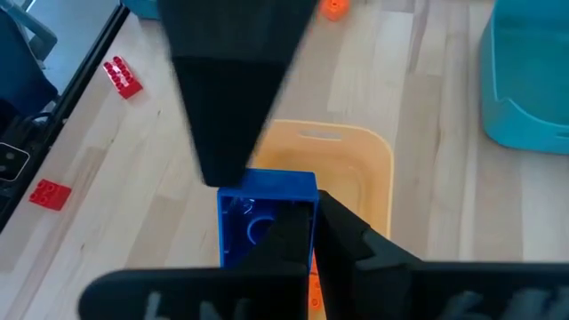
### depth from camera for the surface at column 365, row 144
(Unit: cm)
30.2 cm.

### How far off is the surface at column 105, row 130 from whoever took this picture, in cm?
42.1 cm.

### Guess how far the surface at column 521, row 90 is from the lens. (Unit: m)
0.366 m.

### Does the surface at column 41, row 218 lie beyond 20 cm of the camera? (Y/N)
Y.

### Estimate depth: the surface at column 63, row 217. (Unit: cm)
37.6 cm.

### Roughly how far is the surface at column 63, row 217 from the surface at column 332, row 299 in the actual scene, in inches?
17.0 in.

